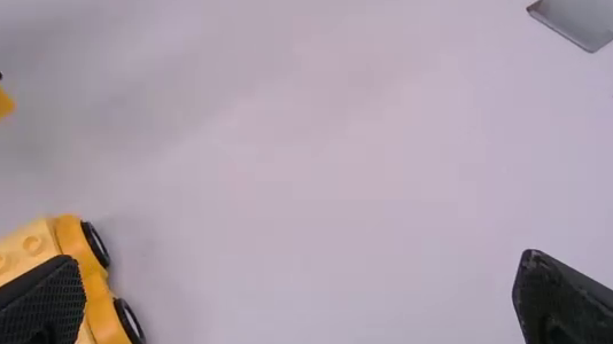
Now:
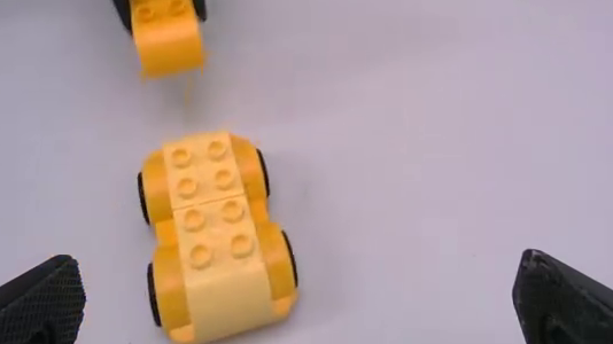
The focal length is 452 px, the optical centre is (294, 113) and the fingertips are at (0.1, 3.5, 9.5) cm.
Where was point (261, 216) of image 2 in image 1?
[95, 291]
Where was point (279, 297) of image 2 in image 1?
out of view
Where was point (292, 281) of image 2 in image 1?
out of view
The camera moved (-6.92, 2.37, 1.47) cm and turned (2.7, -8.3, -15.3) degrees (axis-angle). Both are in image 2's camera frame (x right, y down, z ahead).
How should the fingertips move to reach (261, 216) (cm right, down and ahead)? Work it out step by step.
Same point in image 1: (95, 291)
Lens distortion: small
Without the rotation = (95, 291) rotated by (-2.7, 8.3, 15.3) degrees = (126, 256)
Shift in x = 126 - 261 = -135 px
Pixels from centre = 126 - 294 = -168 px
Depth = (focal length × move right - pixels from centre × move ahead) / shift = (452 × (-6.92) - (-168) × 1.47) / (-135) = (-3127.84 - (-246.96)) / (-135) = -2880.88 / (-135) = 21.3 cm
Right of the camera = (x - centre x) × depth / focal length = (261 - 294) × 21.3 / 452 = -1.6 cm
Down from the camera = (y - centre y) × depth / focal length = (216 - 113) × 21.3 / 452 = 4.9 cm
From the fingertips = (right, down, depth) - fingertips = (-1.6, 4.9, 21.3) - (0.1, 3.5, 9.5) = (-1.7, 1.4, 11.8) cm
Would the fingertips close on that exact spot? no
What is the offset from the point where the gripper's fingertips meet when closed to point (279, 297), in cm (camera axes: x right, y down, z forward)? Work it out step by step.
Same point in image 1: out of view, so can't triangulate
Depth by eye ≈ 18.5 cm
Right of the camera = (x - centre x) × depth / focal length = (279 - 294) × 18.5 / 452 = -0.6 cm
Down from the camera = (y - centre y) × depth / focal length = (297 - 113) × 18.5 / 452 = 7.5 cm
From the fingertips = (right, down, depth) - fingertips = (-0.6, 7.5, 18.5) - (0.1, 3.5, 9.5) = (-0.7, 4.0, 9.0) cm
Would the fingertips close on that exact spot? no
